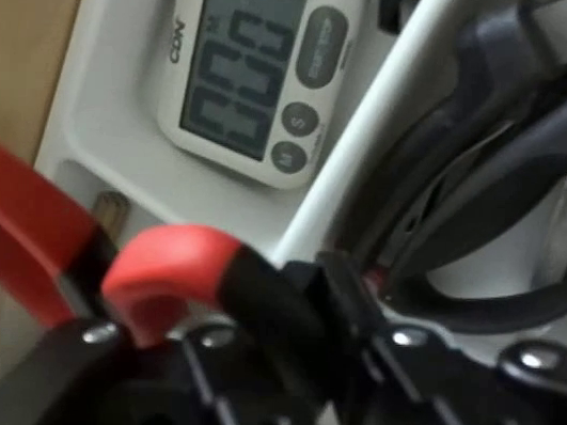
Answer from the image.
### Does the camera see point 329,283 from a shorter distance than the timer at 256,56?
Yep.

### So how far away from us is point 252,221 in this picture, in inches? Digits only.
11.1

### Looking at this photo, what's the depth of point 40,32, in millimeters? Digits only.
242

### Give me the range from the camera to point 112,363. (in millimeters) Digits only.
115

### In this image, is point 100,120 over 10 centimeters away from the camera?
Yep.

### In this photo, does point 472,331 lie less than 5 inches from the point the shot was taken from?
Nope.

